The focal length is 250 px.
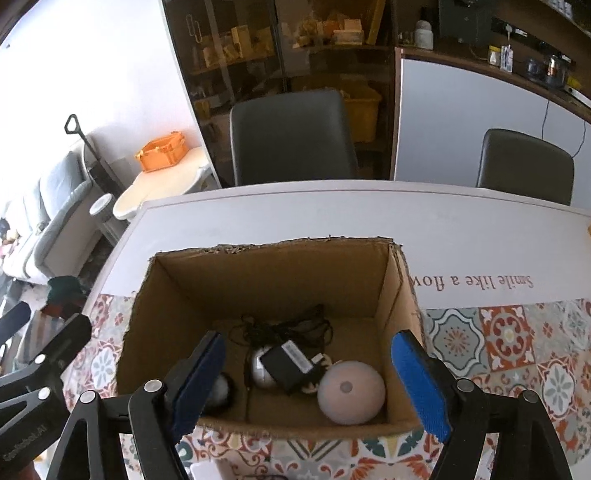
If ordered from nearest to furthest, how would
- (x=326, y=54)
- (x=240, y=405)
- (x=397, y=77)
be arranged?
(x=240, y=405), (x=397, y=77), (x=326, y=54)

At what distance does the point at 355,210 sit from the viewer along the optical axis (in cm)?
45.4

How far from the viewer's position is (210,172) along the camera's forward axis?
1.258 meters

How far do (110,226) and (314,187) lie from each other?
1.404 m

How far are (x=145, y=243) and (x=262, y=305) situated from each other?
14.50 inches

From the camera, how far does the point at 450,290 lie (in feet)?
1.029

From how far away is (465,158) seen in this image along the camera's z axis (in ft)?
2.658

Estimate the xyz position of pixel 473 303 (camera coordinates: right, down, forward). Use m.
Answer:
(0.255, 0.085, 0.292)

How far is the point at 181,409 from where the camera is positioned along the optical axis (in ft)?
0.202

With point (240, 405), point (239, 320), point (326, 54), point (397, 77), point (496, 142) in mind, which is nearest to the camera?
point (240, 405)

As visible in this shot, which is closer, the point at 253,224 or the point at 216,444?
the point at 216,444

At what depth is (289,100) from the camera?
71.5 cm

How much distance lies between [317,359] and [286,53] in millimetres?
1023

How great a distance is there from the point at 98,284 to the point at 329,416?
538 millimetres

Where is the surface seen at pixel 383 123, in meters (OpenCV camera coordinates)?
(0.374, -0.521, 0.990)

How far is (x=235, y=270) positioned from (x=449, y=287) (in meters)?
0.294

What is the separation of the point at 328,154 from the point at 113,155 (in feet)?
5.642

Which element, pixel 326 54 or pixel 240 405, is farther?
pixel 326 54

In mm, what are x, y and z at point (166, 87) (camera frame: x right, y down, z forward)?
(-762, -917, 1166)

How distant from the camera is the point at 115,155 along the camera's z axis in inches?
59.54

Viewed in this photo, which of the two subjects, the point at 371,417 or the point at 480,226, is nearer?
the point at 371,417

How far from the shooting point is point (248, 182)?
83.3cm

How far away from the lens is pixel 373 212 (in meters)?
0.445
